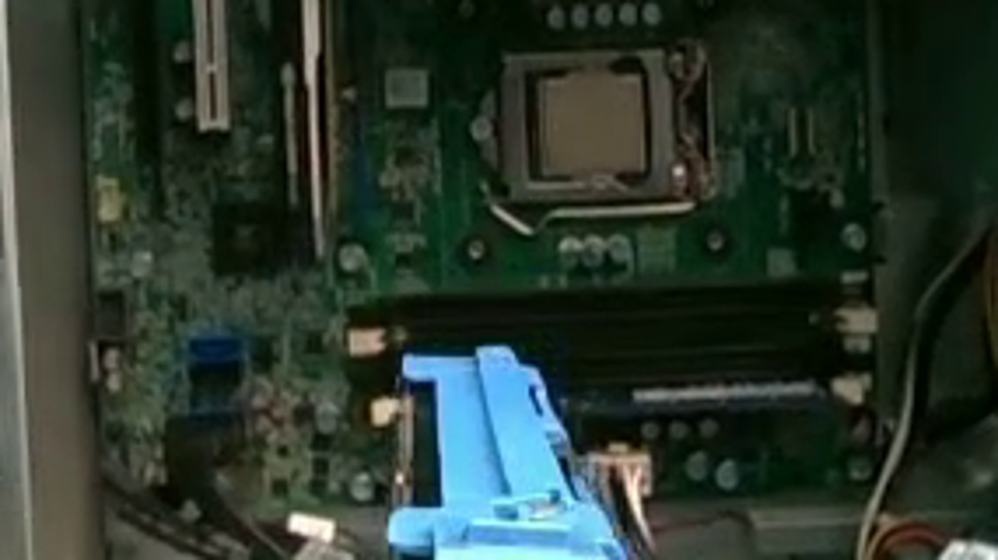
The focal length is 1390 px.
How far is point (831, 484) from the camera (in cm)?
43.8
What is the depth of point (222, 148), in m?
0.436
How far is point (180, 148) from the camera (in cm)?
43.6
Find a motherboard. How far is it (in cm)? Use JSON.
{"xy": [453, 75], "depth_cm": 43.5}
